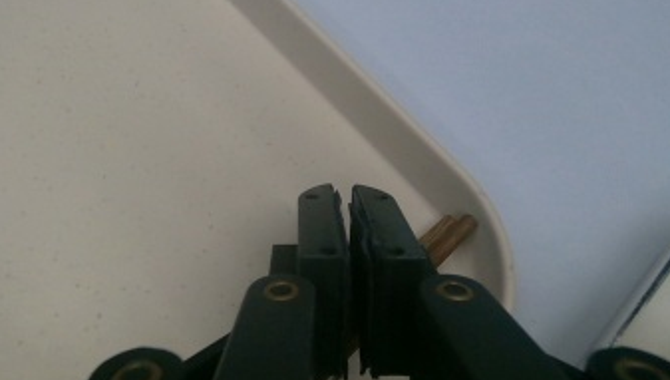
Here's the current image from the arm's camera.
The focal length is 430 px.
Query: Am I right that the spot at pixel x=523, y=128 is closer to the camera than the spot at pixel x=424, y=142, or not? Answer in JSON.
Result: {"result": false}
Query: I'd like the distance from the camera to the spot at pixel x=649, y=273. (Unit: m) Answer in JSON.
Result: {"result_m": 0.128}
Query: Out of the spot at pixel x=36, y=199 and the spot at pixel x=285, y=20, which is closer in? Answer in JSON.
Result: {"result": "spot at pixel x=36, y=199"}
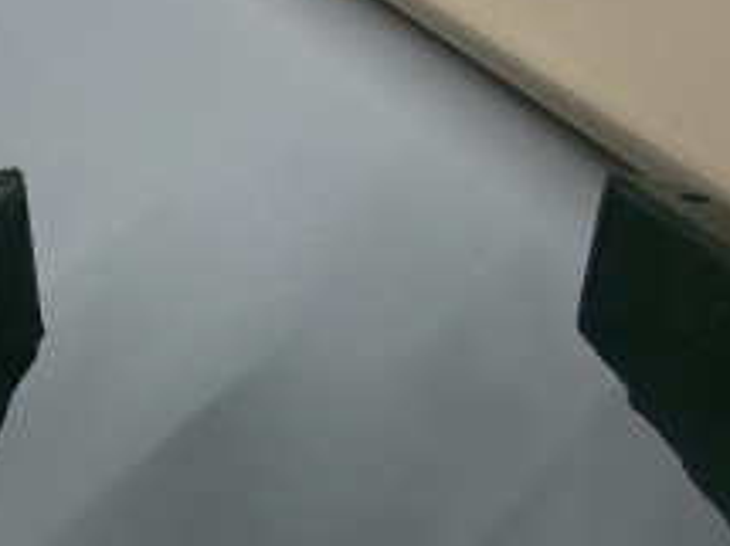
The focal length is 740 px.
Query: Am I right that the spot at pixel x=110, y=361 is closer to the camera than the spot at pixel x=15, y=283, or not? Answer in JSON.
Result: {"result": false}
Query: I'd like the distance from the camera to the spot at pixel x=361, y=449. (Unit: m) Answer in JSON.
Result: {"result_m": 0.120}
